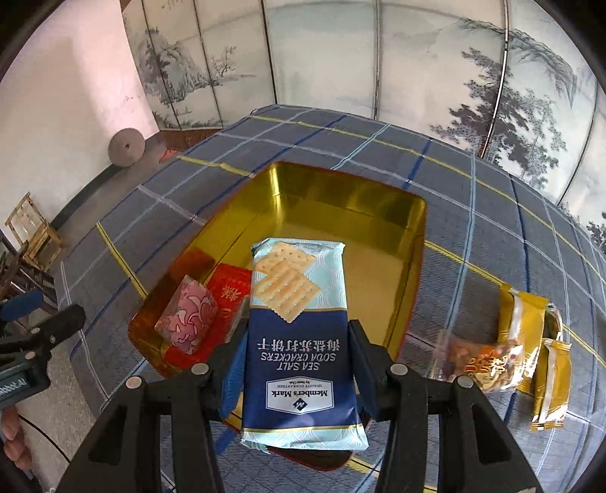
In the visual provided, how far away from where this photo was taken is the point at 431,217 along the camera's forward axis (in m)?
0.25

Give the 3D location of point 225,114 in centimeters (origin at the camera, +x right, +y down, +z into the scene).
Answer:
(-46.2, -92.9, 119.7)

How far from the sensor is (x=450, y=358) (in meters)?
0.14

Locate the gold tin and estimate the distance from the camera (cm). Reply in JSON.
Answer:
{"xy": [341, 201], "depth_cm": 25.3}

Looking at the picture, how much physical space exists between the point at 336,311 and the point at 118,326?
229mm

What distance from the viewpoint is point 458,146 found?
686 millimetres

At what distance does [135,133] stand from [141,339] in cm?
287.9

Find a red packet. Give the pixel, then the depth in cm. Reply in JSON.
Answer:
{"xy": [231, 284], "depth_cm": 19.4}

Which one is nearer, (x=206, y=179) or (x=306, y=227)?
(x=306, y=227)

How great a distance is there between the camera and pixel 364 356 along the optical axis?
85 millimetres

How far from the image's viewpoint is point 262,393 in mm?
87

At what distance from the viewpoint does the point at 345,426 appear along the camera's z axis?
0.08 meters

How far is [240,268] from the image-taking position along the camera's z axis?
0.695 ft

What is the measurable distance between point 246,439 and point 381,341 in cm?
13.0

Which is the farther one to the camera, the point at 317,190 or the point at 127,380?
the point at 317,190

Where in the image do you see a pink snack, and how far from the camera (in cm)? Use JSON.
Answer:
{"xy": [188, 315], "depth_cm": 14.6}

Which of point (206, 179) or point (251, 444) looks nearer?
point (251, 444)

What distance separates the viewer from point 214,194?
0.994 ft

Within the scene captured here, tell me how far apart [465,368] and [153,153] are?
2.91 m

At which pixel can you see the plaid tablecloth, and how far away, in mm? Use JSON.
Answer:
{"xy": [474, 235], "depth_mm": 229}

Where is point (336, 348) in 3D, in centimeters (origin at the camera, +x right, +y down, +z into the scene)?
(1.8, 4.0, 10.1)
